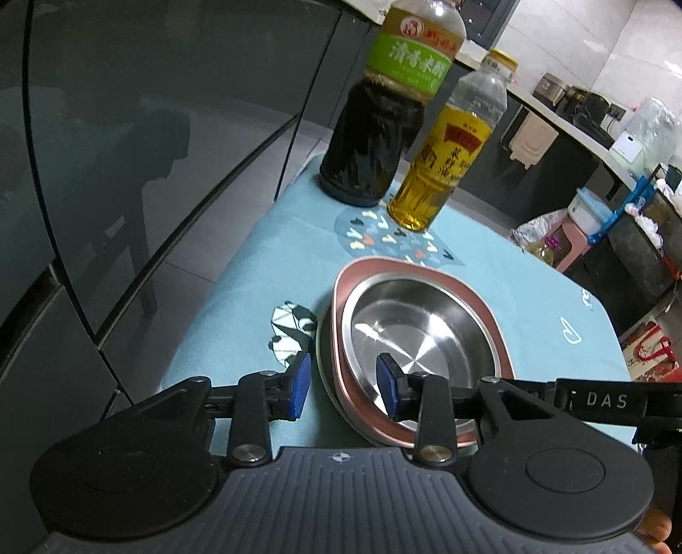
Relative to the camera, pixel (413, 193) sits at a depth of 31.7 cm.
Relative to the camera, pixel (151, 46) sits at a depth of 14.2 cm.
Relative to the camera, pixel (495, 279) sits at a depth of 34.7 cm.
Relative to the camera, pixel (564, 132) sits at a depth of 118.8 cm.
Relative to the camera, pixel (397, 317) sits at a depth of 21.9 cm.
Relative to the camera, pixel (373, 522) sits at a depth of 4.2 cm.
